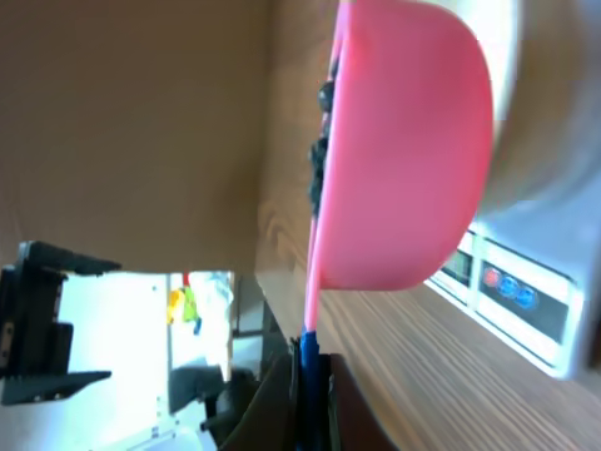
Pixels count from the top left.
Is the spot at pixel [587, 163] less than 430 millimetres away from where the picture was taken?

yes

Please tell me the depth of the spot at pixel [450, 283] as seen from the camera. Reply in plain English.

The image puts the spot at pixel [450, 283] at a depth of 295 millimetres.

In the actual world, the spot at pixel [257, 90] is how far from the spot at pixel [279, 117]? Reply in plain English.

The spot at pixel [257, 90] and the spot at pixel [279, 117] are 171 millimetres apart.

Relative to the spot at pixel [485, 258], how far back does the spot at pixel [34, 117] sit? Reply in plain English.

Taking the spot at pixel [485, 258] as the reference, the spot at pixel [34, 117] is farther away by 583 millimetres.

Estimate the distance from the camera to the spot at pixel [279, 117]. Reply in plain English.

The camera depth at the spot at pixel [279, 117] is 809 millimetres.

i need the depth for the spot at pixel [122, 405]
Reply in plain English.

The spot at pixel [122, 405] sits 2717 millimetres from the camera.

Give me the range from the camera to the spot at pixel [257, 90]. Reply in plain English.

The distance from the camera to the spot at pixel [257, 90] is 939 millimetres.

